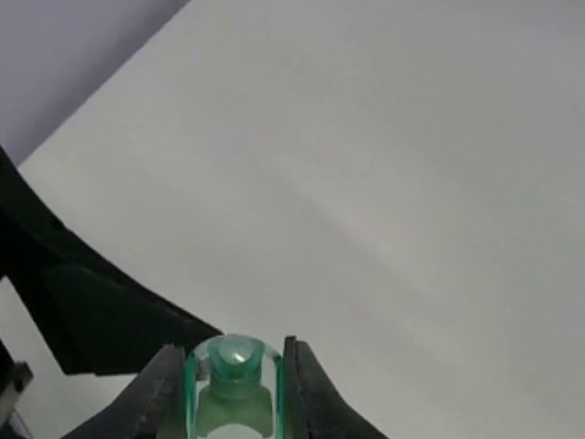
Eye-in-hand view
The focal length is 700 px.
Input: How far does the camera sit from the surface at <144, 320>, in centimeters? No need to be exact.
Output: 26 centimeters
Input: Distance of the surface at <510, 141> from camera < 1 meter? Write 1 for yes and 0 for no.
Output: 1
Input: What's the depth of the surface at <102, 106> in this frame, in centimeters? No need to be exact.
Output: 71 centimeters
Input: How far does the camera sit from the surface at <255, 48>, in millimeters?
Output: 672 millimeters
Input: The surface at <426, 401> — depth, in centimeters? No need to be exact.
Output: 45 centimeters
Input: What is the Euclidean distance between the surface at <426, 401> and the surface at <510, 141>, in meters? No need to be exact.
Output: 0.21 meters
